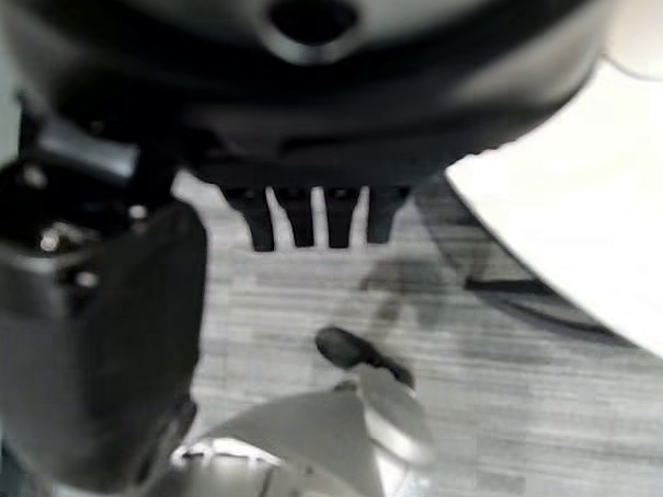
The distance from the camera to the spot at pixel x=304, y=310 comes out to 63.9 centimetres.
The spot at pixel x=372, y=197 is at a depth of 11.6 centimetres.
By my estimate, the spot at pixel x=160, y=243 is 6.2 centimetres from the camera.
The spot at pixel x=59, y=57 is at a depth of 4.7 centimetres.
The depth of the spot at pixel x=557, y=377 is 53.7 centimetres.
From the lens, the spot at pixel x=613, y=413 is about 52.1 centimetres away.
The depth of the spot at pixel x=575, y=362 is 53.2 centimetres.
